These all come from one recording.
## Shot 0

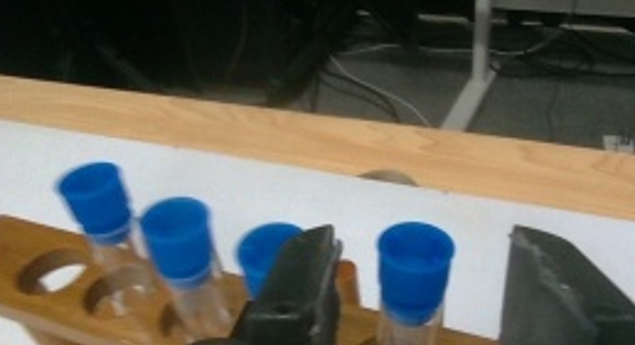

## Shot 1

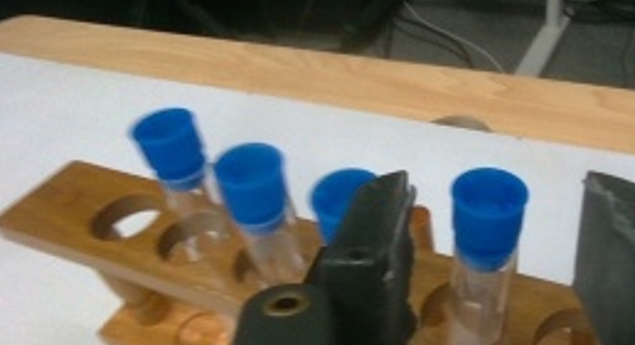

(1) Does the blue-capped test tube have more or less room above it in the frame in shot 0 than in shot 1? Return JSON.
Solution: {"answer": "more"}
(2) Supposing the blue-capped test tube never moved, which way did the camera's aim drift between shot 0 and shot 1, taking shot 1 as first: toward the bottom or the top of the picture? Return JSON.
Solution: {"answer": "the top"}
